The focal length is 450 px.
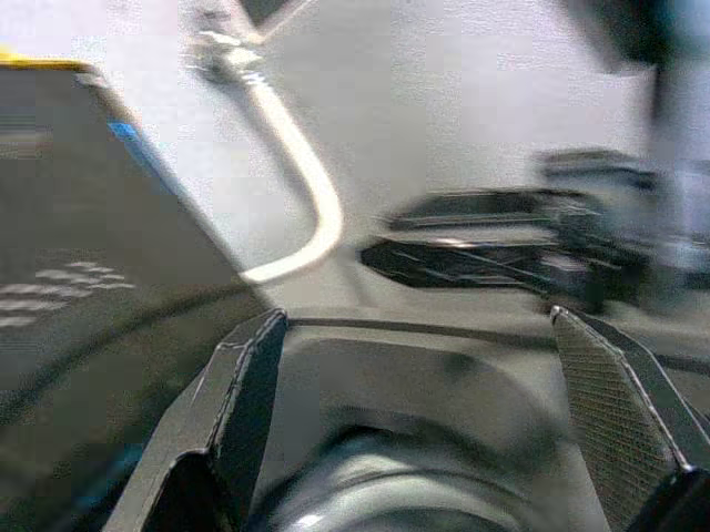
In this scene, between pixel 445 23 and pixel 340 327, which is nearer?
pixel 340 327

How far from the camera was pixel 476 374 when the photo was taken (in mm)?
275

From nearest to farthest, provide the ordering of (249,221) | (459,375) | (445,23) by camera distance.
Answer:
1. (459,375)
2. (445,23)
3. (249,221)

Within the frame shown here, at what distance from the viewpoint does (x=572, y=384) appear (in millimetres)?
102

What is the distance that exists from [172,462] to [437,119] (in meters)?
0.614

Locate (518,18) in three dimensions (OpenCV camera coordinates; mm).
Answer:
(180, -275, 501)

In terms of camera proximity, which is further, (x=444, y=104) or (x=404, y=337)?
(x=444, y=104)

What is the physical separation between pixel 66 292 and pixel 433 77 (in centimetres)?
48.9

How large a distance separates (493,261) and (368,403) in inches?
10.31

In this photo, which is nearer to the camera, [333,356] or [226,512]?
[226,512]

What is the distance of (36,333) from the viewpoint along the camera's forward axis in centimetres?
30.6

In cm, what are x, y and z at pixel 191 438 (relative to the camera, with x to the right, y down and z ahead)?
(-2.5, 2.7, 6.9)

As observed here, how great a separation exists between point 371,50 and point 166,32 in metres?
0.279

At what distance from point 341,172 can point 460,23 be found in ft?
0.964

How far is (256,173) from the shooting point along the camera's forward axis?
0.675 meters

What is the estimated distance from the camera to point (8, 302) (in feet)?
0.971

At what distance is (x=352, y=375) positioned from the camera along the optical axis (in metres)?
0.366

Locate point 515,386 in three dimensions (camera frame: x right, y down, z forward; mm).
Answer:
(87, 68, 250)

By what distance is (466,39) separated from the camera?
545 millimetres

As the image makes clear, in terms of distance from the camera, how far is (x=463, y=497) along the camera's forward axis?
0.346 metres

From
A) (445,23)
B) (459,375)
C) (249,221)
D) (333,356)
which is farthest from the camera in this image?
(249,221)

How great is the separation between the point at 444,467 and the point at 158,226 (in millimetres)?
300

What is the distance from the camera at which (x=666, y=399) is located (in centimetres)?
7.3
